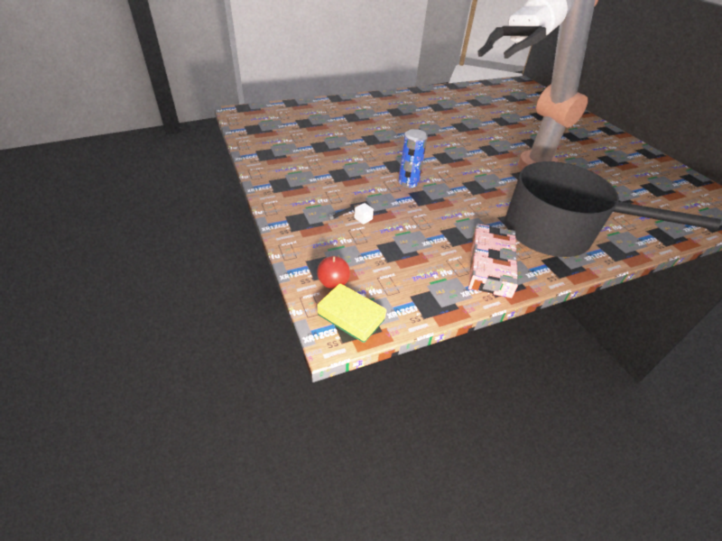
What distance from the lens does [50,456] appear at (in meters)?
1.228

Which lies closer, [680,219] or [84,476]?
[680,219]

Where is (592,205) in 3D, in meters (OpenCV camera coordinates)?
(0.522, -0.148, 0.939)

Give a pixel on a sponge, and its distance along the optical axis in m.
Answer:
(351,312), 0.703 m

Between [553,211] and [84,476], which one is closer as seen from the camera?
[553,211]

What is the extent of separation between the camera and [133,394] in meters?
1.383

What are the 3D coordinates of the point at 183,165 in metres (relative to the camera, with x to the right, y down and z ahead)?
(-1.028, -0.610, 2.413)

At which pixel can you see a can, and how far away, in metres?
(412, 158), 0.979 metres

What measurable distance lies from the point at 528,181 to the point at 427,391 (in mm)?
812

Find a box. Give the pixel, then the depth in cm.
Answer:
[494,261], 80.7 cm

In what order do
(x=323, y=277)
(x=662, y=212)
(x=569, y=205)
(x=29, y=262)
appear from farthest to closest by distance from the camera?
(x=29, y=262)
(x=569, y=205)
(x=662, y=212)
(x=323, y=277)

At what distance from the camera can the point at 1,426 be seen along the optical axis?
1283mm

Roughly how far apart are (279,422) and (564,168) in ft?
3.608

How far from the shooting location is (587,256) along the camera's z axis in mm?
890

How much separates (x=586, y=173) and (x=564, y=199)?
7.9 cm

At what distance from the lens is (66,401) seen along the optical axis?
1.351 metres

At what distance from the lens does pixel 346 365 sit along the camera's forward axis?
67.3 cm

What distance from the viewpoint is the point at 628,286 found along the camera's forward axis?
1474 millimetres

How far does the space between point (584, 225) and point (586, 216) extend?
0.077ft

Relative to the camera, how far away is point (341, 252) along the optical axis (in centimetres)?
85.3

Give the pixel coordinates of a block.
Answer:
(364, 213)
